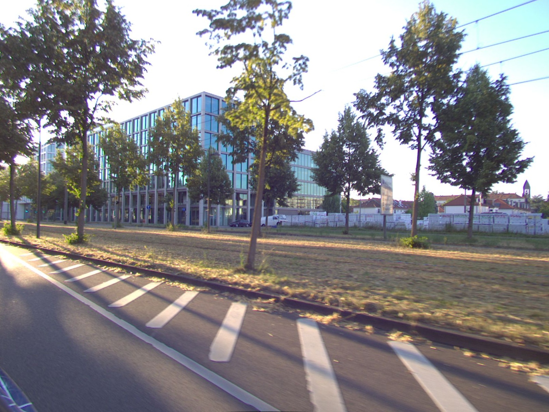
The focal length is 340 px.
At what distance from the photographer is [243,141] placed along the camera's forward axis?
22861mm

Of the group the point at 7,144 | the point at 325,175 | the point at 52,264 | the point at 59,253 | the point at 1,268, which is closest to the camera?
the point at 1,268

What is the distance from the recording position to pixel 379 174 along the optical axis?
1155 inches

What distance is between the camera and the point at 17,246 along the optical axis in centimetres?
1492

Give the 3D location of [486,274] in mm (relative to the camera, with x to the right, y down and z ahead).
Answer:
(4871, 1533, 7949)

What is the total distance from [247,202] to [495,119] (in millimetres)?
52047

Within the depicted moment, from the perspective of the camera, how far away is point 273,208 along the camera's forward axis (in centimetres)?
7788

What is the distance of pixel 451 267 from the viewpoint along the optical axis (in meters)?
8.97

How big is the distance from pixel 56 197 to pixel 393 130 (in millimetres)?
78496

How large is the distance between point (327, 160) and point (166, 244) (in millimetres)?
20089

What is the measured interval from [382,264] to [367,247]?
6377 mm

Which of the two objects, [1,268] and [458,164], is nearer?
[1,268]

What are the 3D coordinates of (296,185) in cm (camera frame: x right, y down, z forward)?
(252, -227, 3852)

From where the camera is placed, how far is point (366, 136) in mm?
30690

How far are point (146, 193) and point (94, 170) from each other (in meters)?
36.4

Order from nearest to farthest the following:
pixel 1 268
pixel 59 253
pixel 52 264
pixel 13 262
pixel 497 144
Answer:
pixel 1 268 → pixel 52 264 → pixel 13 262 → pixel 59 253 → pixel 497 144

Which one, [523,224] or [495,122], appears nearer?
[495,122]

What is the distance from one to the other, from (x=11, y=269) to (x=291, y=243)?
11.5 metres

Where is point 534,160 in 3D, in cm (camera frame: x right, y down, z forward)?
(1765, -296, 2350)

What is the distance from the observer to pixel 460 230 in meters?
35.6

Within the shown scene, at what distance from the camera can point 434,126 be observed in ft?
52.0

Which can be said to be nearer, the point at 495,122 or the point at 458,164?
the point at 495,122

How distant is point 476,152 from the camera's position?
24.5m
